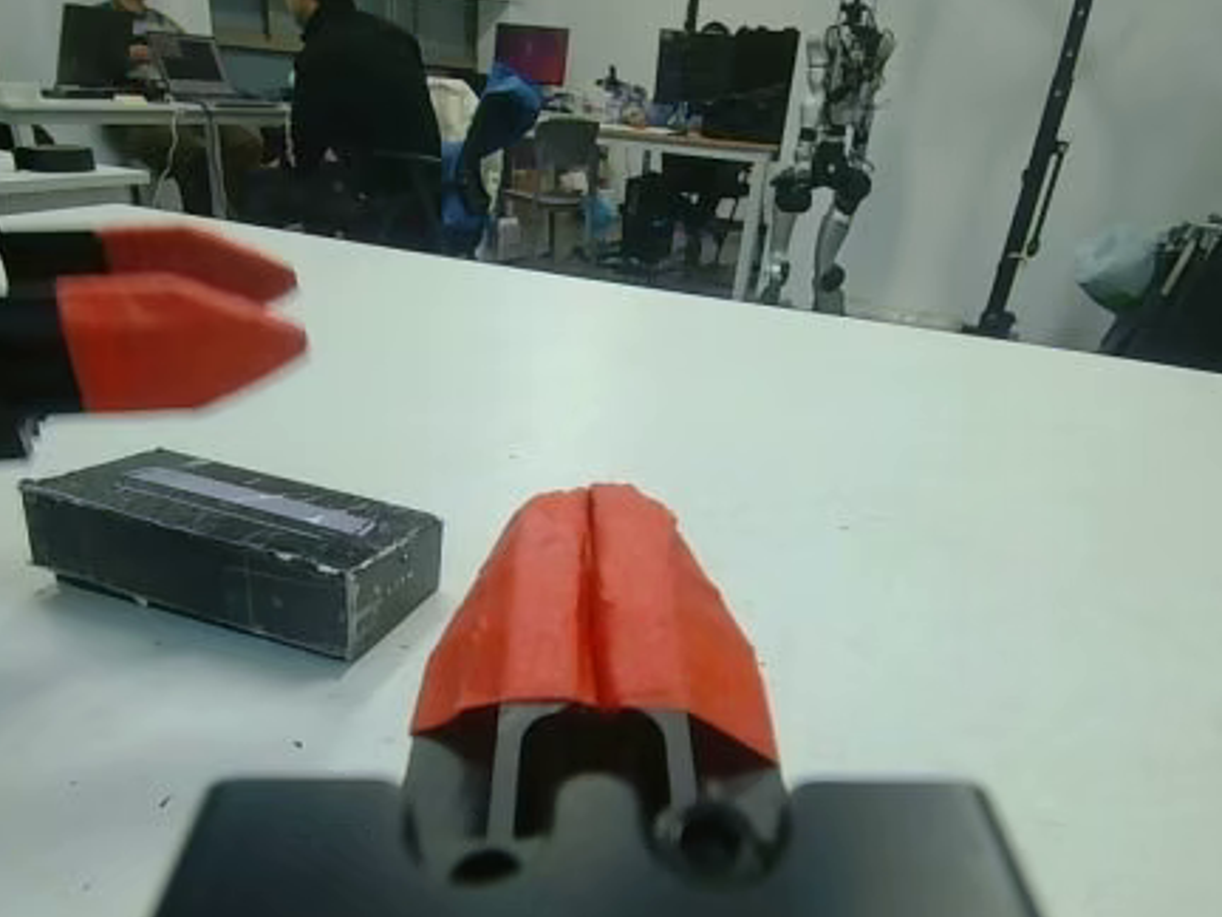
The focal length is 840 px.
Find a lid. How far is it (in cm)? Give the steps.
Location: (230, 550)
Endpoints: (23, 496), (426, 597)
Size in the image = √((426 − 23)² + (597 − 496)²) = 415 px
True size ≈ 12.1 cm
Distance = focal length × true size / size in the image = 840 × 12.1 / 415 = 24.5 cm
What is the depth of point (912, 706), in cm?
23.9
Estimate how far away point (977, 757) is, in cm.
22.2
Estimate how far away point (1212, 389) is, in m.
0.541
